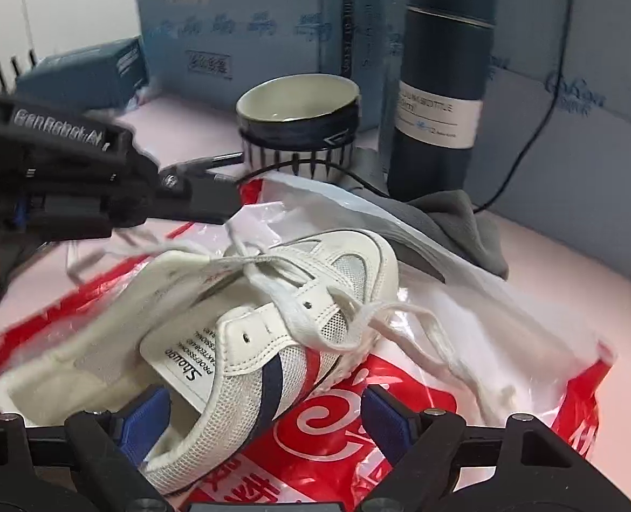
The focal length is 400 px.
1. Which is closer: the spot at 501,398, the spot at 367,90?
spot at 501,398
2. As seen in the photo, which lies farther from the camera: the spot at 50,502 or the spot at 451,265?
spot at 451,265
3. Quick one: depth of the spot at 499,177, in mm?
347
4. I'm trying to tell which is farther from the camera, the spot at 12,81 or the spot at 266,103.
spot at 12,81
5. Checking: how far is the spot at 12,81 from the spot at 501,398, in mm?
2054
